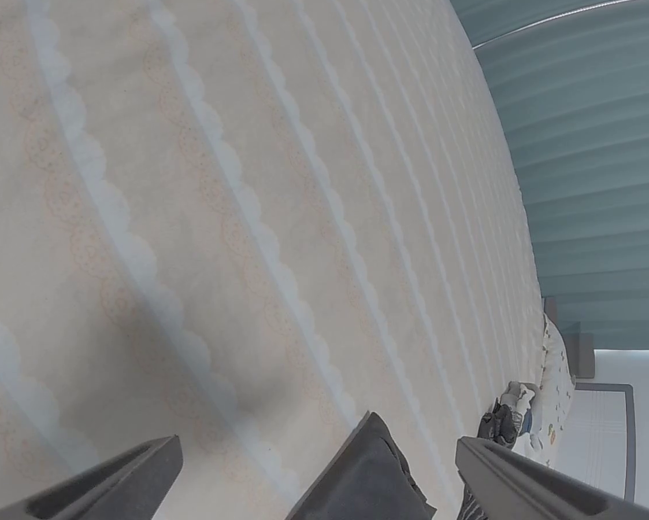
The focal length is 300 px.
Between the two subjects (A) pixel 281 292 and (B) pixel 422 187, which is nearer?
(A) pixel 281 292

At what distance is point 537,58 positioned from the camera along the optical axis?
3.344 feet

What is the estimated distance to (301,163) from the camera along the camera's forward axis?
8.85 inches

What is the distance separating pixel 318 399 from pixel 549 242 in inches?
64.51

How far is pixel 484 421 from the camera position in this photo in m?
0.46

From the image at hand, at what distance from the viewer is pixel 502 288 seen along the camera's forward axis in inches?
24.35

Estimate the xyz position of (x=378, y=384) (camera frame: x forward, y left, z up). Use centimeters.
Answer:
(25.4, -5.0, -11.2)

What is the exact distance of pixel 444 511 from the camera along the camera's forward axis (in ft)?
1.11

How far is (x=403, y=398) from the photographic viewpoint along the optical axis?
11.10 inches

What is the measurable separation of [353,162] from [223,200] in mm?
140

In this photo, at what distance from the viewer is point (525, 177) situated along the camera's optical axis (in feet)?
4.24

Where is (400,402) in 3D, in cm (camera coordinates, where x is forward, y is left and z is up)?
(27.6, -7.8, -14.2)

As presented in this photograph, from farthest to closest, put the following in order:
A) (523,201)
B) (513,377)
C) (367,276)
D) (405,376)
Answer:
(523,201) → (513,377) → (405,376) → (367,276)

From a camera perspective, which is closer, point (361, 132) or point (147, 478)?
point (147, 478)

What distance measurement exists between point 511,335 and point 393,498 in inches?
22.67

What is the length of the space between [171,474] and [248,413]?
0.296 ft

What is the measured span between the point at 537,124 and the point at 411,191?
130.6 centimetres

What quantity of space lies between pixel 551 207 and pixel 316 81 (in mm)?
1513

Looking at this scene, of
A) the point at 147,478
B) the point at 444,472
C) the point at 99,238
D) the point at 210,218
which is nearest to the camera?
the point at 147,478

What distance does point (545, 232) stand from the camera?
4.363 ft

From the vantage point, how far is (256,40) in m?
0.21

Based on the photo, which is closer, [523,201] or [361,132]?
[361,132]

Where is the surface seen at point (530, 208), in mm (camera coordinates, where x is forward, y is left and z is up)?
(1335, -1026, 281)
